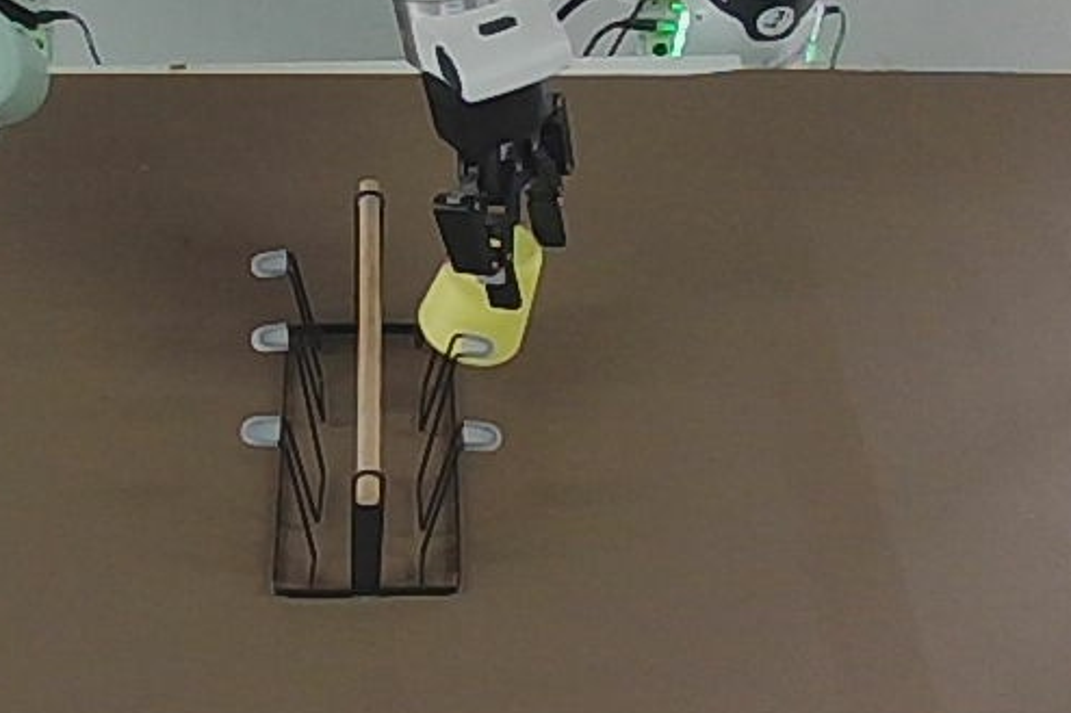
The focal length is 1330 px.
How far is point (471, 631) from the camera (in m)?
0.93
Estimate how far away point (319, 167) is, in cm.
117.8
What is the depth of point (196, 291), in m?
1.10
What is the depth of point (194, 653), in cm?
91.7
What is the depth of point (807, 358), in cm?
106.7
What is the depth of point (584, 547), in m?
0.97
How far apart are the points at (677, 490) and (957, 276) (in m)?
0.33
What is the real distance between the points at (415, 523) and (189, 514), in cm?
16.6
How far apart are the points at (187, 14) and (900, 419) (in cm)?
129.4
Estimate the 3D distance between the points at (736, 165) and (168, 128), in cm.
51.0
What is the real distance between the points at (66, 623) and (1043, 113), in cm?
97.7
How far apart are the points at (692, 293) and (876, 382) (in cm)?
16.0
